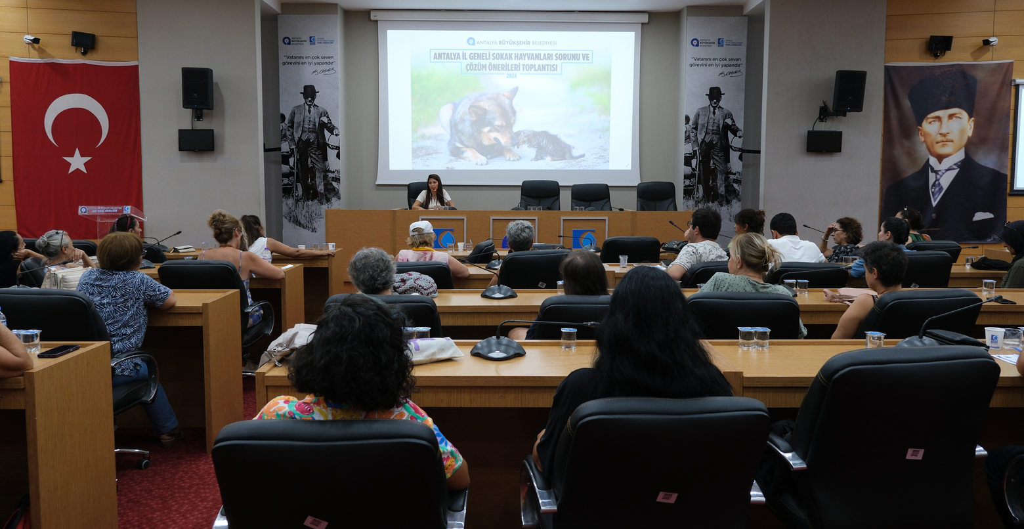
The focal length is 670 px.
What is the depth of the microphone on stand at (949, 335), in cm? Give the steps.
Edges: (896, 346), (1001, 296)
Physical size ≈ 34.9 cm
Size in pixels = sqrt((1001 - 896)^2 + (346 - 296)^2) = 116 px
Distance from the camera = focal length * physical size / size in pixels = 670 * 34.9 / 116 = 201.6 cm
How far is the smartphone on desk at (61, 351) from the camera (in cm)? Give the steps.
Edges: (40, 358), (78, 344)
Physical size ≈ 12.1 cm
Size in pixels = sqrt((78 - 40)^2 + (358 - 344)^2) = 40 px
Distance from the camera = focal length * physical size / size in pixels = 670 * 12.1 / 40 = 202.7 cm
